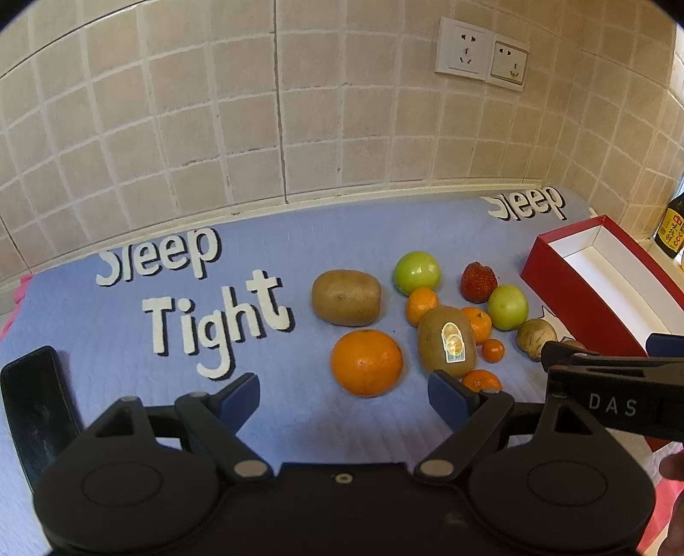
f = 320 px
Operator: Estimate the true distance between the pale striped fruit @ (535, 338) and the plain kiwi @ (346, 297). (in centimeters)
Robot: 19.1 centimeters.
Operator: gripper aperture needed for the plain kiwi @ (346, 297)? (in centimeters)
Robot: 6.7 centimeters.
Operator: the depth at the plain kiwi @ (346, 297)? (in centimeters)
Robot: 28.9 centimeters.
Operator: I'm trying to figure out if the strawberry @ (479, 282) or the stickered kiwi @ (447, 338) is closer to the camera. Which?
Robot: The stickered kiwi.
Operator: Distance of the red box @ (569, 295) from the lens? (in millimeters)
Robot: 300 millimeters.
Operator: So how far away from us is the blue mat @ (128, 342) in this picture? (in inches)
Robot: 10.9 inches.
